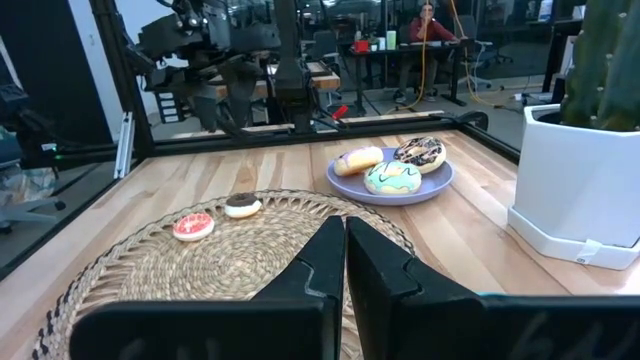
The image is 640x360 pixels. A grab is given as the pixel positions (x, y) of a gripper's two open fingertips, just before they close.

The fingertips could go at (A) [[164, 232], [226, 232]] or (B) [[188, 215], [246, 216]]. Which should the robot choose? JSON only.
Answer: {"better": "A", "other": "misses"}

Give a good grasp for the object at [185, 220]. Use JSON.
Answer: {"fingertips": [[167, 241], [222, 224]]}

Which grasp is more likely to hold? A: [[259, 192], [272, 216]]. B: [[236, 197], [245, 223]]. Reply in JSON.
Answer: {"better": "B", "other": "slips"}

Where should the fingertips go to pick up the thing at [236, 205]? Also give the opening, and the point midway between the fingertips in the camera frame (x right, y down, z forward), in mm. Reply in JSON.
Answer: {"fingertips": [[218, 214], [267, 203]], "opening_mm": 69, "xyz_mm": [-107, 40, 459]}

